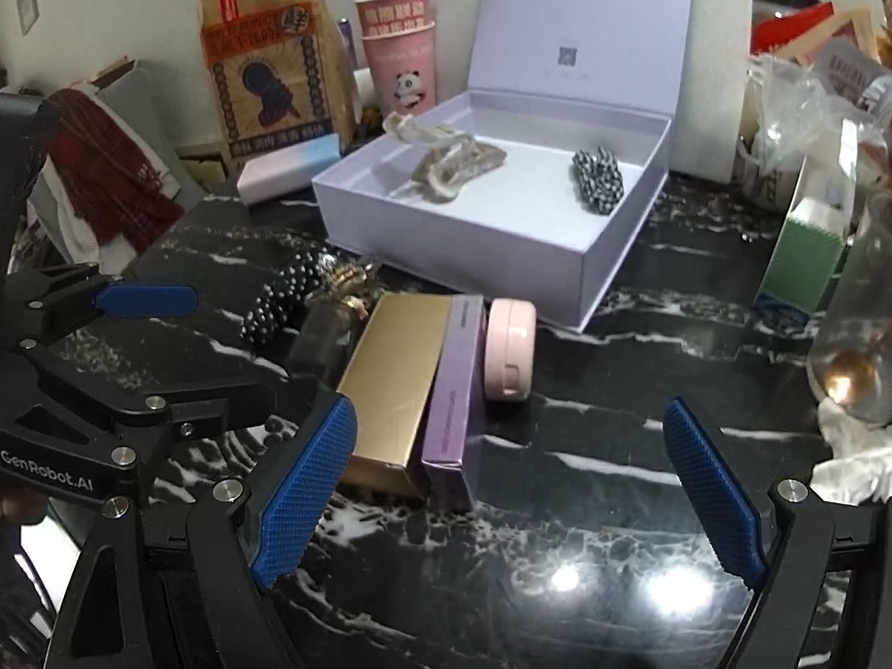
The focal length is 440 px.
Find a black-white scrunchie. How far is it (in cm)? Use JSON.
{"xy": [597, 180], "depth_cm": 34.7}
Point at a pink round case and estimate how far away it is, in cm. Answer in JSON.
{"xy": [511, 348], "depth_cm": 19.5}
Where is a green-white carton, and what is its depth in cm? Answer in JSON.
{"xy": [811, 251], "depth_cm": 21.6}
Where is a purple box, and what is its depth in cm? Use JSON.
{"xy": [454, 397], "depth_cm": 17.0}
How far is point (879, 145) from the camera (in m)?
0.268
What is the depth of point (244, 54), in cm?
38.5
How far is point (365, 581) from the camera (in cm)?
15.1
